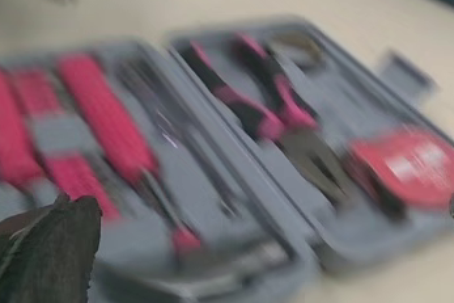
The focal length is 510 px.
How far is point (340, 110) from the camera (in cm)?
31.6
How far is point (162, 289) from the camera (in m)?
0.20
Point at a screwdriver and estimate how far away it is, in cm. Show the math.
Location: (130, 155)
Opposite edges: (111, 165), (147, 143)
Apparent size = sqrt((147 - 111)**2 + (165 - 143)**2) = 42 px
Actual size ~ 2.0 cm
Depth = focal length * actual size / apparent size = 510 * 2.0 / 42 = 24.3 cm
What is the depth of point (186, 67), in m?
0.31
